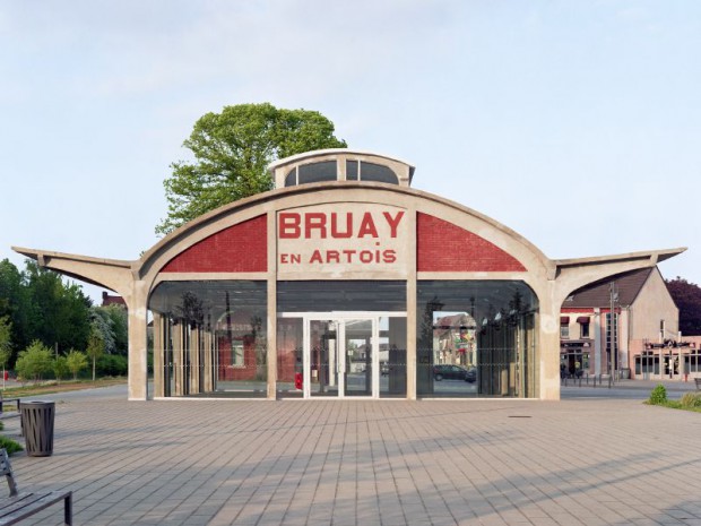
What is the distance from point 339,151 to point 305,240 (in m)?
4.49

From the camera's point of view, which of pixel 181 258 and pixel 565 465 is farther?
pixel 181 258

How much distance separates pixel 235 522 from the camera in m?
9.13

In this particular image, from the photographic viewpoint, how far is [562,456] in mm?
14391

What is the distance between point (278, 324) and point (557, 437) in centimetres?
1393

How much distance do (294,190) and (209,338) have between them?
5940mm

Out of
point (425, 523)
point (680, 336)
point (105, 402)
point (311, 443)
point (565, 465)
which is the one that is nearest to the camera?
point (425, 523)

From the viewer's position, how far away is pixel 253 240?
2997cm

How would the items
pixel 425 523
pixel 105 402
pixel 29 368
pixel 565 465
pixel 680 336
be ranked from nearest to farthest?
pixel 425 523, pixel 565 465, pixel 105 402, pixel 29 368, pixel 680 336

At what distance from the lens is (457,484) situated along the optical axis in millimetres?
11453

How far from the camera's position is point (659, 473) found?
41.2 feet

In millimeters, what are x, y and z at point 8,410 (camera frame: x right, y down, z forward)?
(-10021, 4307, 27547)

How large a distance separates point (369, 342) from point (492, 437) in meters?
12.6

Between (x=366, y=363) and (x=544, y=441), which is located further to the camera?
(x=366, y=363)

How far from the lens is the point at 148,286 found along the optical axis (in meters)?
30.0

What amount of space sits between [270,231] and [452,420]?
10.6 meters

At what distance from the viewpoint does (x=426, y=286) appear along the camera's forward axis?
30.5 m

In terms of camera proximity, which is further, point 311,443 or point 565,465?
point 311,443

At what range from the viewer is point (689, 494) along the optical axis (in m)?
10.8

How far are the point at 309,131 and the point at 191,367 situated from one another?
84.3 ft

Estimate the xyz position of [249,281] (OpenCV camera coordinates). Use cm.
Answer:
(-325, 58, 3022)

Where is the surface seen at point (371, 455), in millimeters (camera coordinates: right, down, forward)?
(322, 2955, 14453)

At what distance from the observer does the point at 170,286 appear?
30.8 metres
